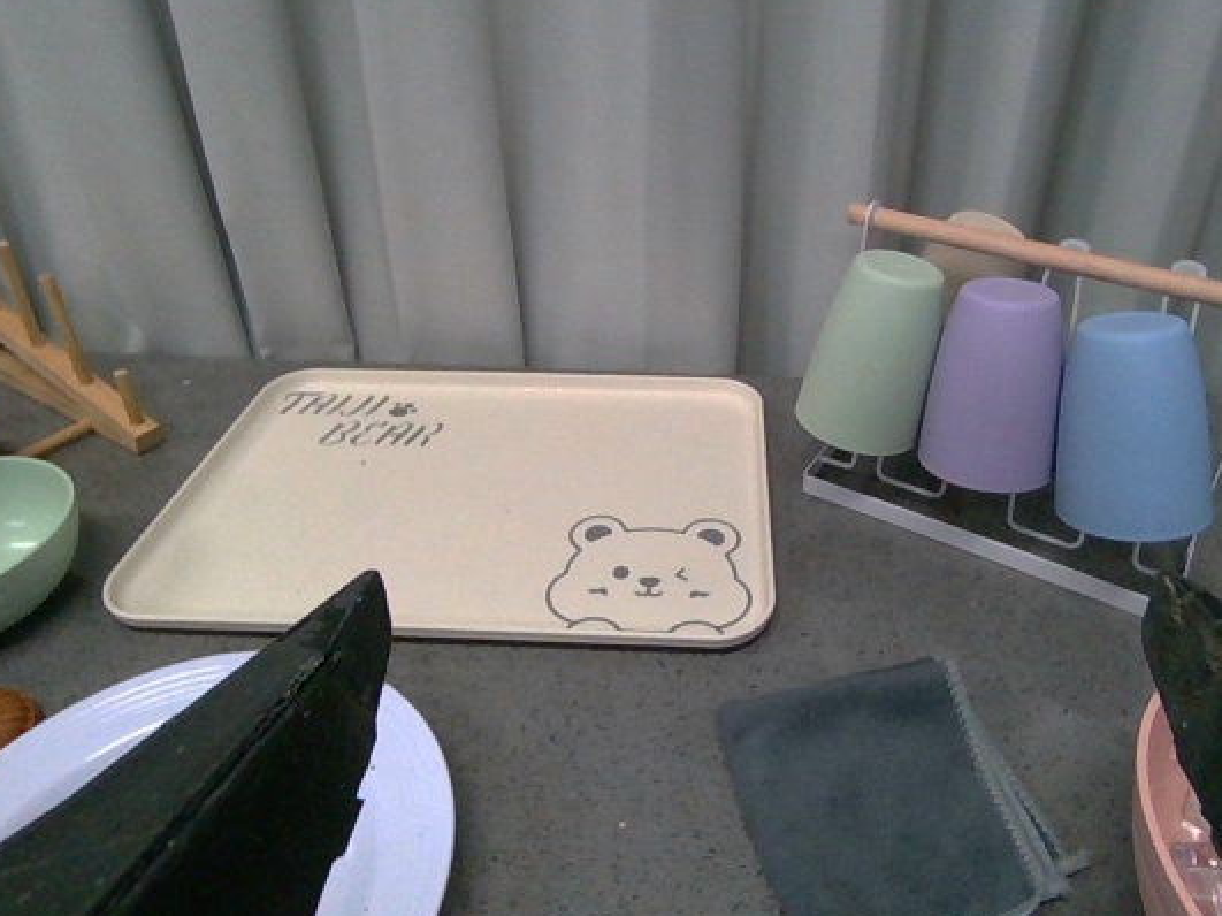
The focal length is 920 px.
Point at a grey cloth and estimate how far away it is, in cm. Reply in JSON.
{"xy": [889, 815], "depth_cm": 39.0}
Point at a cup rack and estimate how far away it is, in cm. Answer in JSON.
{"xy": [889, 491], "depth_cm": 59.5}
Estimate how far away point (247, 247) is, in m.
0.698
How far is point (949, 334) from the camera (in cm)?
51.2
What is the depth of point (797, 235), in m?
0.705
